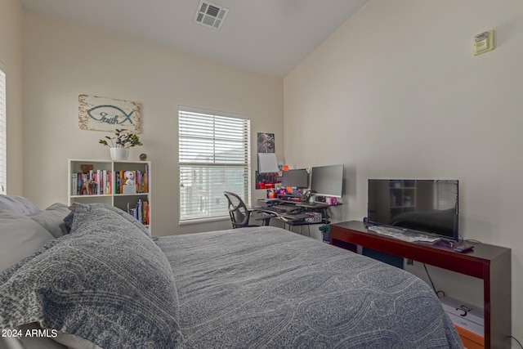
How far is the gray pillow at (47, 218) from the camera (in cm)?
114.5
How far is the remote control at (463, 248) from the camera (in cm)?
178.6
